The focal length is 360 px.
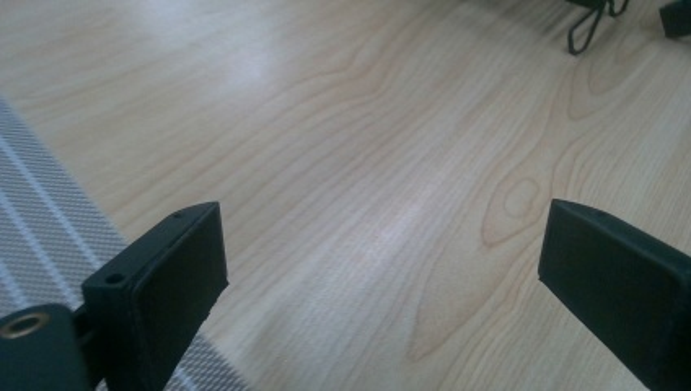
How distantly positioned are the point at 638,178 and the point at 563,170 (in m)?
0.036

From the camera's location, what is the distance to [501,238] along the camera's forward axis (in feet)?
0.493

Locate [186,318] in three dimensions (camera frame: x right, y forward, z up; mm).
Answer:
(-34, 74, -26)

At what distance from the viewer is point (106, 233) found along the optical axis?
146mm

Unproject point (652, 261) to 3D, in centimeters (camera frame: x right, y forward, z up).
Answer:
(5.7, 6.6, -1.2)

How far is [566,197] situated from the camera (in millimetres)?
162

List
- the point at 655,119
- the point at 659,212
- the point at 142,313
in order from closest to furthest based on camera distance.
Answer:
the point at 142,313, the point at 659,212, the point at 655,119

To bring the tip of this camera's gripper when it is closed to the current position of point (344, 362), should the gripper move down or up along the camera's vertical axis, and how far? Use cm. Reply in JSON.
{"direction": "down", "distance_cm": 5.1}

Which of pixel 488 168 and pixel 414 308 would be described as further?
pixel 488 168

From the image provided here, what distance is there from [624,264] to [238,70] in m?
0.199

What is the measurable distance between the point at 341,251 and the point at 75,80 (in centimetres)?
18.3

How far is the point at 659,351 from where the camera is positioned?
6.5cm

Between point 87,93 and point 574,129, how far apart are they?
0.866 feet

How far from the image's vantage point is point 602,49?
0.224m

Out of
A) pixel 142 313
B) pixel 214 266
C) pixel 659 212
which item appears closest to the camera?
pixel 142 313

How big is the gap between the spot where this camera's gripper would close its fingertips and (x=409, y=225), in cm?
4.3

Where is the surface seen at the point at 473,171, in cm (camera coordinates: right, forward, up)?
(6.1, 16.9, 1.1)

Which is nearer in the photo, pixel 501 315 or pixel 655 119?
pixel 501 315

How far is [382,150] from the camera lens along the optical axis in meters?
0.175

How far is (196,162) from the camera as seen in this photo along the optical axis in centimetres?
16.8

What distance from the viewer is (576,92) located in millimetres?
201

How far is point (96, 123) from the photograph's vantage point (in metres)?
0.180

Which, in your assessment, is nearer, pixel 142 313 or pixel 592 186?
pixel 142 313

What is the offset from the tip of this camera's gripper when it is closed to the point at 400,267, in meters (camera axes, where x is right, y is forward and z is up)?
(0.012, 0.028, -0.022)

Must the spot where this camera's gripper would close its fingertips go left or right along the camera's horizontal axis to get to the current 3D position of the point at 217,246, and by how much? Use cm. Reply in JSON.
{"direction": "left", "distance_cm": 4.2}

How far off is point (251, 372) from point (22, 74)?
216 mm

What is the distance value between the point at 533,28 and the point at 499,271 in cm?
18.2
